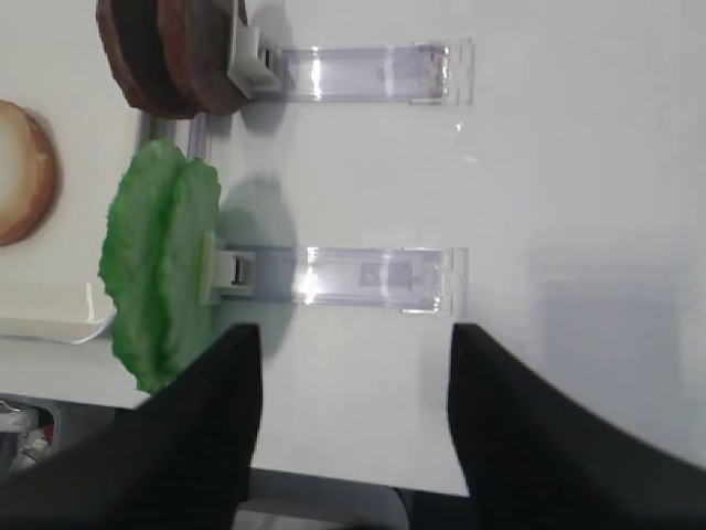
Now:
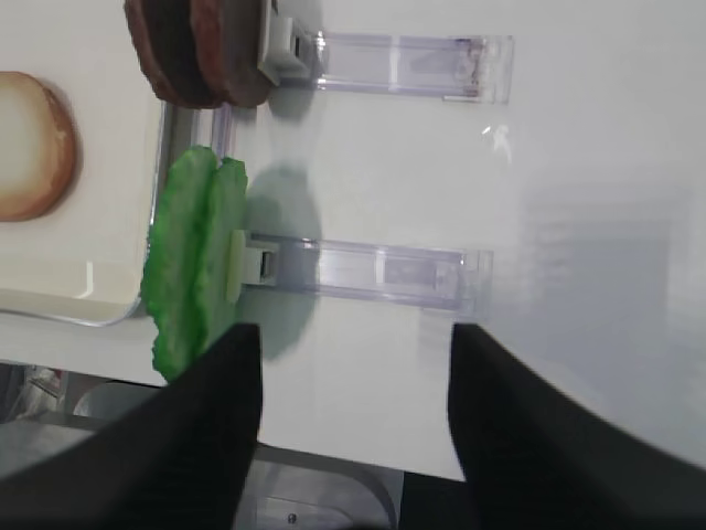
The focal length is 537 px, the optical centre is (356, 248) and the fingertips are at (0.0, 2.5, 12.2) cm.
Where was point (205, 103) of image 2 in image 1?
[178, 111]
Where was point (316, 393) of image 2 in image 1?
[296, 407]
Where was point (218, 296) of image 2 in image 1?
[187, 294]
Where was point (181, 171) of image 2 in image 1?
[144, 158]
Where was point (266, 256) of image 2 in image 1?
[240, 262]
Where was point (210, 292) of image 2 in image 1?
[175, 283]
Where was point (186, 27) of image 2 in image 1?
[155, 30]
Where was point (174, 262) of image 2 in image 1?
[135, 245]
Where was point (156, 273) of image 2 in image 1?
[114, 251]
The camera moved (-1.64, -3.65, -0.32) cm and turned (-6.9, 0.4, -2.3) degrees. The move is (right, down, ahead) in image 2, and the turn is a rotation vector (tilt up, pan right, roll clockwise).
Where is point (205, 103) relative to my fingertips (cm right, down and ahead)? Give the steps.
In image 1: (178, 111)
Lens distortion: small
Corrected for the turn = (178, 111) rotated by (6.9, -0.4, 2.3) degrees = (174, 32)
Disparity in y = 32 - 103 = -71 px
Pixels from centre = 32 - 248 = -216 px
Depth = (focal length · move down - pixels from centre · move ahead) / disparity = (537 · (-3.65) - (-216) · (-0.32)) / (-71) = (-1960.05 - 69.12) / (-71) = -2029.17 / (-71) = 28.6 cm
Right of the camera = (x - centre x) · depth / focal length = (205 - 356) · 28.6 / 537 = -8.0 cm
Down from the camera = (y - centre y) · depth / focal length = (103 - 248) · 28.6 / 537 = -7.7 cm
Offset = (right, down, depth) - fingertips = (-8.0, -7.7, 28.6) - (0.0, 2.5, 12.2) = (-8.0, -10.2, 16.4) cm
Between the fingers? no
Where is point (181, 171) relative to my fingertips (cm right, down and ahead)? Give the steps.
In image 1: (144, 158)
Lens distortion: small
Corrected for the turn = (144, 158) rotated by (6.9, -0.4, 2.3) degrees = (139, 81)
Disparity in y = 81 - 171 = -90 px
Pixels from centre = 81 - 248 = -167 px
Depth = (focal length · move down - pixels from centre · move ahead) / disparity = (537 · (-3.65) - (-167) · (-0.32)) / (-90) = (-1960.05 - 53.44) / (-90) = -2013.49 / (-90) = 22.4 cm
Right of the camera = (x - centre x) · depth / focal length = (181 - 356) · 22.4 / 537 = -7.3 cm
Down from the camera = (y - centre y) · depth / focal length = (171 - 248) · 22.4 / 537 = -3.2 cm
Offset = (right, down, depth) - fingertips = (-7.3, -3.2, 22.4) - (0.0, 2.5, 12.2) = (-7.3, -5.7, 10.2) cm
Between the fingers? no
